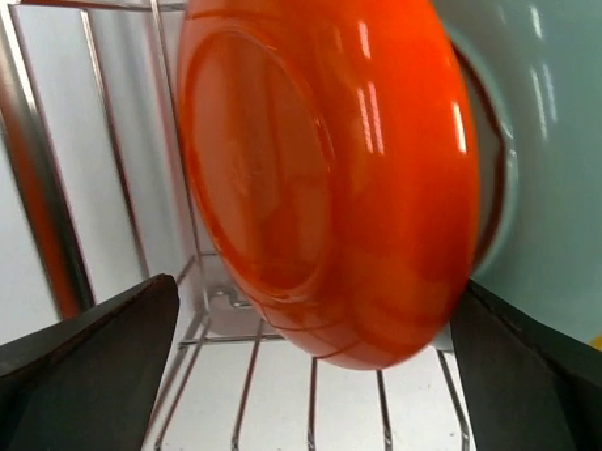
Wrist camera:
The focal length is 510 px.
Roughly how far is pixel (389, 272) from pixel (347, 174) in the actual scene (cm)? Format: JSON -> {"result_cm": 2.4}
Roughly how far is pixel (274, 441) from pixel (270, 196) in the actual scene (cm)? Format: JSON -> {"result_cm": 24.9}
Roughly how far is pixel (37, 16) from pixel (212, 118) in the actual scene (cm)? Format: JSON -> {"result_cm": 15.4}
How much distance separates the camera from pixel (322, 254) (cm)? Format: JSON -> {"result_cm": 12.9}
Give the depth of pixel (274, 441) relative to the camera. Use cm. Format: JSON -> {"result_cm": 34.0}
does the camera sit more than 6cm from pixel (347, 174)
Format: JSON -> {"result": true}
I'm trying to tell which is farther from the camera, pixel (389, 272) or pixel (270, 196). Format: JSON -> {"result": "pixel (270, 196)"}
